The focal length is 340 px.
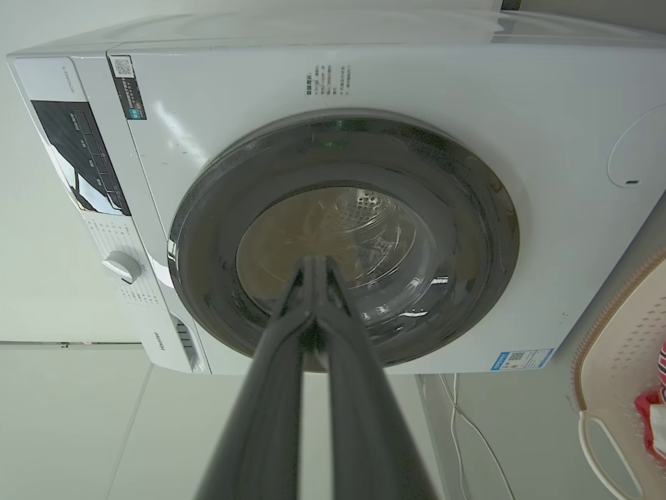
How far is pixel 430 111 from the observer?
0.388 m

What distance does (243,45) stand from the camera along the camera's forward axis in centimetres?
33.6

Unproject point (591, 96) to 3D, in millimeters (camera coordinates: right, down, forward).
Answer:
(293, -175, 393)

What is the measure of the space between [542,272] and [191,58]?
1.912 ft

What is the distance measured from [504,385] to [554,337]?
13.79 inches

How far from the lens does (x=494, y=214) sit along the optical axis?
0.435m

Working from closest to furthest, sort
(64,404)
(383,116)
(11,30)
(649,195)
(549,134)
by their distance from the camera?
(383,116) → (549,134) → (649,195) → (11,30) → (64,404)

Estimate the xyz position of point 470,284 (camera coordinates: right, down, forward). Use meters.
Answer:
(0.204, 0.051, 0.525)

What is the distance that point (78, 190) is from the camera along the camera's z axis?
0.441 meters

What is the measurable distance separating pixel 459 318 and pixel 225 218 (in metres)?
0.402

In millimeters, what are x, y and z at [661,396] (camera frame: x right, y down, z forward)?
(429, 192, 452)

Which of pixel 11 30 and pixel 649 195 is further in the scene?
pixel 11 30

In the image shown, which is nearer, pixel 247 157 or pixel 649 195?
pixel 247 157

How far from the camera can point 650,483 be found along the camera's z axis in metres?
0.408

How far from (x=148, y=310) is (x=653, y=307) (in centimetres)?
74.1

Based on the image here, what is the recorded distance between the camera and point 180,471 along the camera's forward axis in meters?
1.147

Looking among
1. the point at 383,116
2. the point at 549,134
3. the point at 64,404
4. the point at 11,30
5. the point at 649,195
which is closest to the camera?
the point at 383,116

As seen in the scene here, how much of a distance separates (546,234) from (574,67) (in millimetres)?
233

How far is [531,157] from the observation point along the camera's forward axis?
434 millimetres

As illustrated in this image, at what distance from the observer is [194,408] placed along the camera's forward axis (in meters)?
1.312

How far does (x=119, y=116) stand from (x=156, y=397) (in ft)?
4.362

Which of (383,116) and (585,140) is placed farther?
(585,140)

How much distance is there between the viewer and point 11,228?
1.142m
